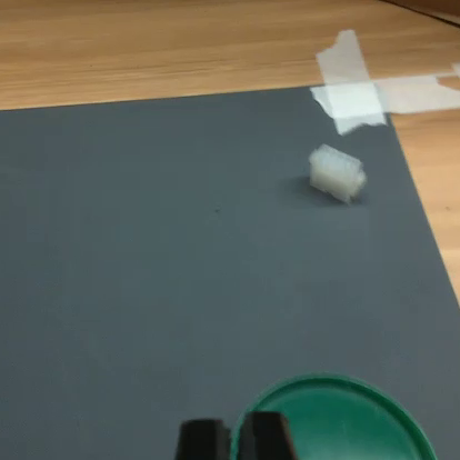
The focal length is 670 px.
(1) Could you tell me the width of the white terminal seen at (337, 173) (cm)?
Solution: About 3.2 cm
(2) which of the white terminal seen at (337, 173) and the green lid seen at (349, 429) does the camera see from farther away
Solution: The white terminal
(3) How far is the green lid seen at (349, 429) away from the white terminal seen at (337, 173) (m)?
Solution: About 0.135 m
